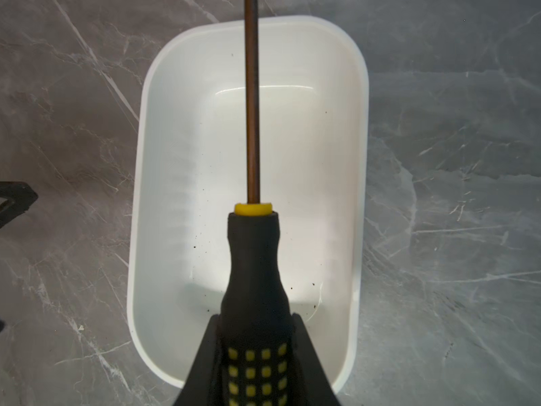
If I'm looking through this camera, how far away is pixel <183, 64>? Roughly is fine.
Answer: 19 centimeters
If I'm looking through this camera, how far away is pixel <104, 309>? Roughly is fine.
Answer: 25 centimeters
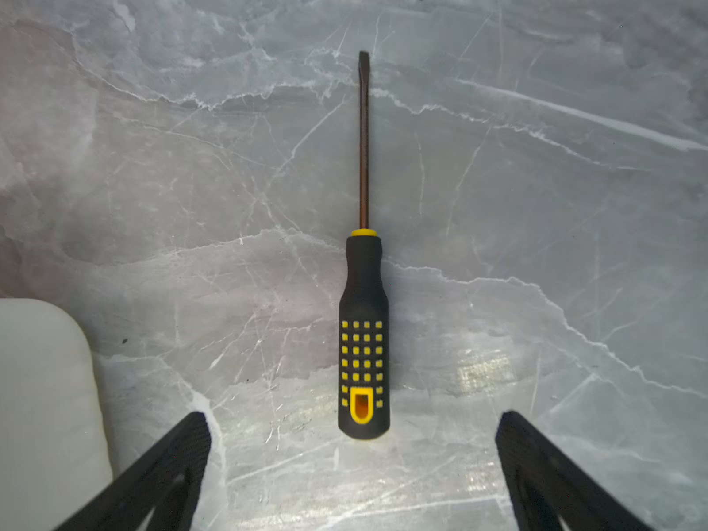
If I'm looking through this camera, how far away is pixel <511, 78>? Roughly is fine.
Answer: 16 centimeters
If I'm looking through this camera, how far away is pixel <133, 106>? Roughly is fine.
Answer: 19 centimeters
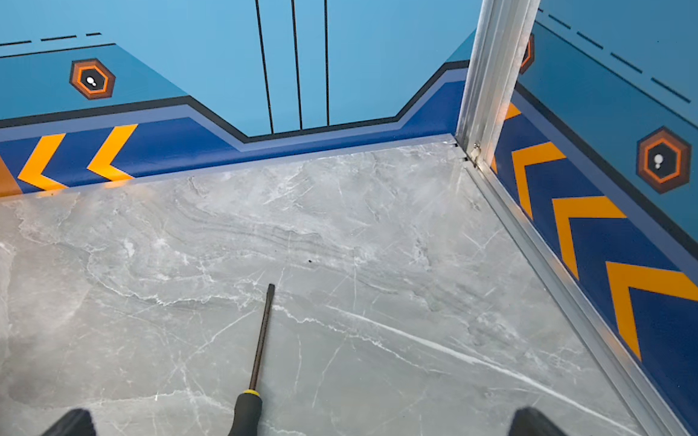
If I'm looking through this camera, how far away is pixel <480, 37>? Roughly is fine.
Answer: 49 centimeters
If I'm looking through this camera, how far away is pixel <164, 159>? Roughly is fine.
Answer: 49 centimeters
